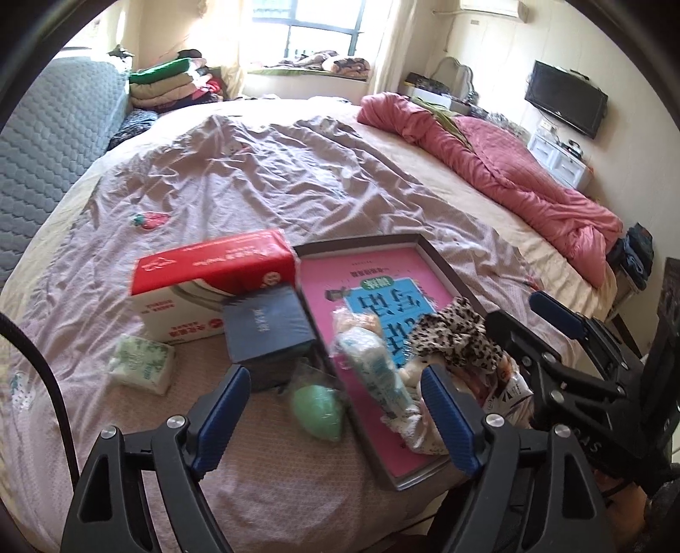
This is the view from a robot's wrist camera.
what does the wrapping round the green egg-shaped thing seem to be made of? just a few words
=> thin clear plastic
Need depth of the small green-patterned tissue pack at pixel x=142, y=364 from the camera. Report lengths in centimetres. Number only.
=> 20.1
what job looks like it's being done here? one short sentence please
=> it looks like small items on a bed are being sorted into a shallow box.
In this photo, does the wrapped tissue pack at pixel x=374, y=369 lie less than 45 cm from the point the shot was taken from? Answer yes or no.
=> yes
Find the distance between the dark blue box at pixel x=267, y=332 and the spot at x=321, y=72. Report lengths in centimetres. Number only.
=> 310.9
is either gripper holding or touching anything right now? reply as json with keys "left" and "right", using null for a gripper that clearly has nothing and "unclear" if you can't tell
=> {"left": null, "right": "unclear"}
